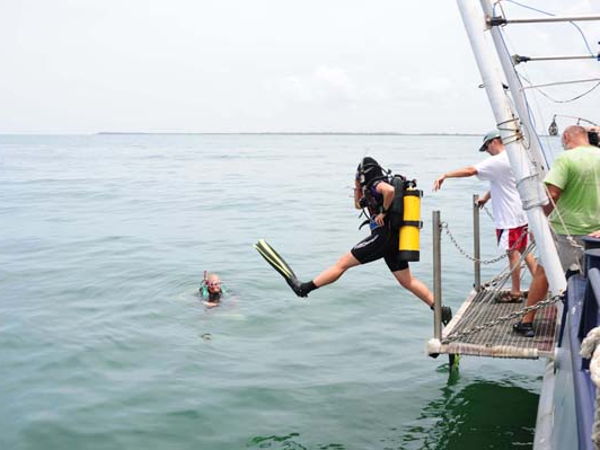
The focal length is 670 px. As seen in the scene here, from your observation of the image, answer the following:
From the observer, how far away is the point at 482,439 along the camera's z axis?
6.54 meters

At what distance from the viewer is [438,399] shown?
7.55m

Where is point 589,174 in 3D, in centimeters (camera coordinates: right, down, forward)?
(255, -45, 587)

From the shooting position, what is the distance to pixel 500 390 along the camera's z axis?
25.4 feet

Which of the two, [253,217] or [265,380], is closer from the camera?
[265,380]

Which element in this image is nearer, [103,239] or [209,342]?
[209,342]

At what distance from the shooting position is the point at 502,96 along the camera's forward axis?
5885 mm

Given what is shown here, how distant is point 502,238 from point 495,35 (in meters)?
2.56

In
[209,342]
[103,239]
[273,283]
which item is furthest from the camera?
[103,239]

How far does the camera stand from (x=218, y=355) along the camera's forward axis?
9.14 m

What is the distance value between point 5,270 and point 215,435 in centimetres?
1020

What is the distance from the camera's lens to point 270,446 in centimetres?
653

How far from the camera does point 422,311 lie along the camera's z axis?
37.7 feet

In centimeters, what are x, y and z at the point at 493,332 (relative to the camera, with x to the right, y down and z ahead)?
(195, 108, 673)

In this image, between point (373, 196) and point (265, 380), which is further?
point (265, 380)

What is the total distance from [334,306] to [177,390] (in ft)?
14.9

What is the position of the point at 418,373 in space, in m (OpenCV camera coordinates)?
(1.50, 1.88, 8.41)

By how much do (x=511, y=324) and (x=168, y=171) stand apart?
164ft

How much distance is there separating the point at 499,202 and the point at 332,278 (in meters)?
2.15

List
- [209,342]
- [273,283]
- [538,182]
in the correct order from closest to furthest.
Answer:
[538,182], [209,342], [273,283]

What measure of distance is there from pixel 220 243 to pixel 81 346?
32.9 ft

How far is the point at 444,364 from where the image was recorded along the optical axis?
8.64 m

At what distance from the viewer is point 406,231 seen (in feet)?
22.2
